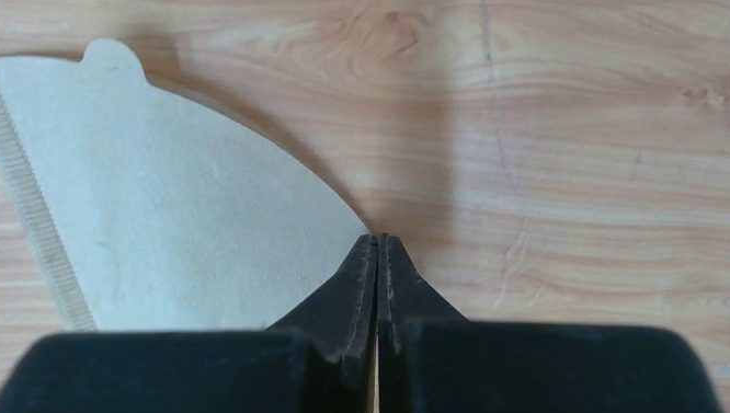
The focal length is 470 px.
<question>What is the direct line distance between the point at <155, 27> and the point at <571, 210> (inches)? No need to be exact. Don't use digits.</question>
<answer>Five inches.</answer>
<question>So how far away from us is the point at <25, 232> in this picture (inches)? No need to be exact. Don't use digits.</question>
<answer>Six inches.</answer>
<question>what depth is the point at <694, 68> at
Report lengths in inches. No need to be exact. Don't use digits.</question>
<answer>Five inches.</answer>
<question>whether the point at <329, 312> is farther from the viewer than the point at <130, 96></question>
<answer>No.</answer>
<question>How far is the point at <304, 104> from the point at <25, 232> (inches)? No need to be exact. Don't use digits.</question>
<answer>Four inches.</answer>
